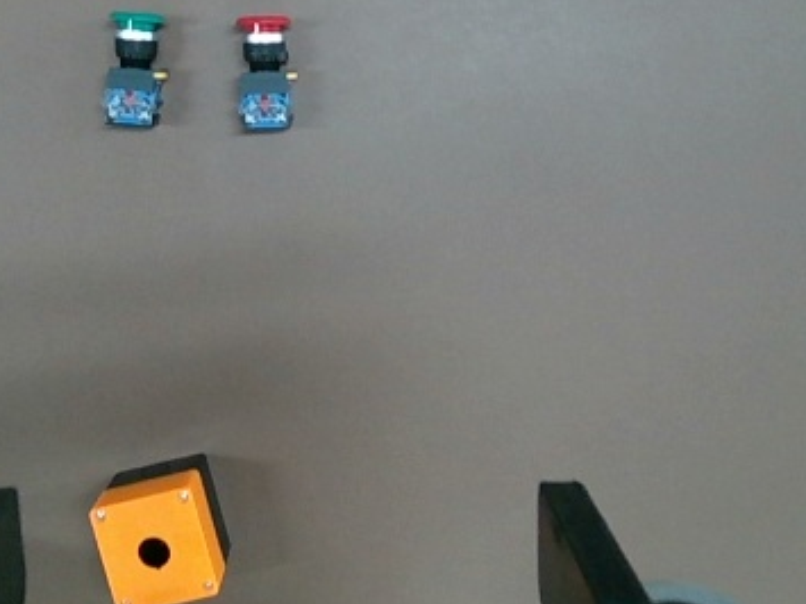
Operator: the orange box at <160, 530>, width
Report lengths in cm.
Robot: 8.3
